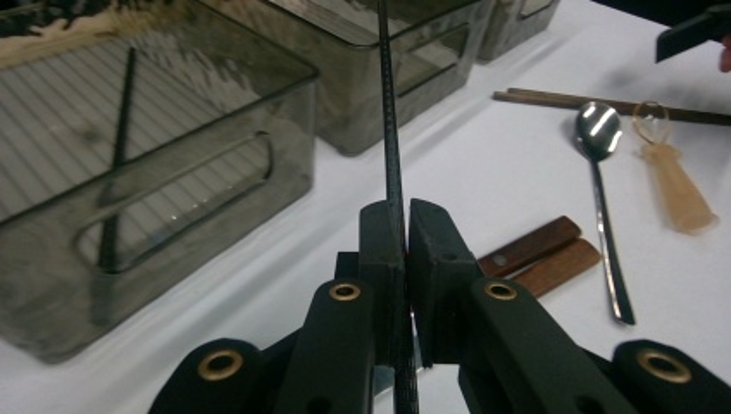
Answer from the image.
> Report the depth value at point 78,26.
29.9 centimeters
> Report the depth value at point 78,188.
11.6 centimeters
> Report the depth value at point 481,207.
23.4 centimeters
